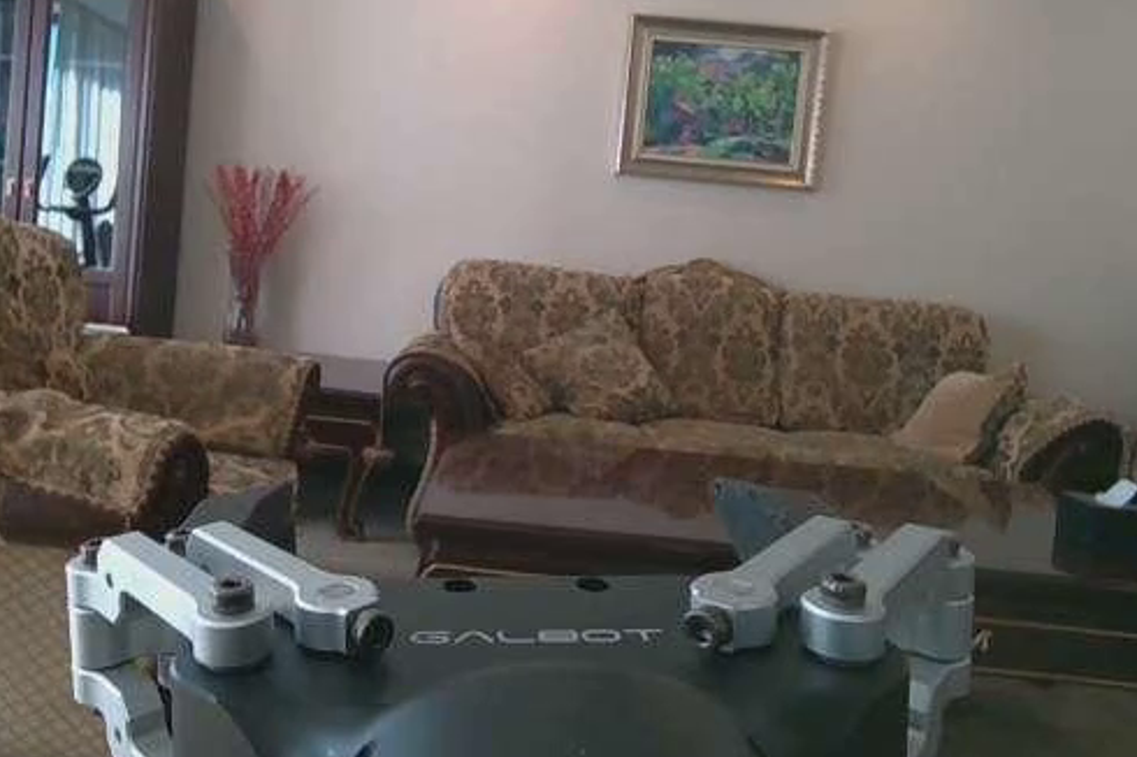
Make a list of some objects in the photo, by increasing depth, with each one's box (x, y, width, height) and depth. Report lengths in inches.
- beige cushion: [492, 413, 165, 35], 113.6 in
- brown patterned pillow: [457, 341, 95, 79], 116.7 in
- dark wooden side table: [304, 353, 88, 186], 117.0 in
- beige cushion: [891, 365, 135, 99], 117.3 in
- brown patterned pillow: [522, 313, 151, 110], 126.2 in
- beige cushion: [780, 293, 208, 141], 131.6 in
- brown floral sofa: [385, 260, 736, 228], 133.3 in
- beige cushion: [638, 260, 144, 167], 134.3 in
- beige cushion: [436, 260, 202, 160], 135.0 in
- vase with red branches: [209, 165, 104, 181], 142.7 in
- framed painting: [617, 16, 211, 172], 144.1 in

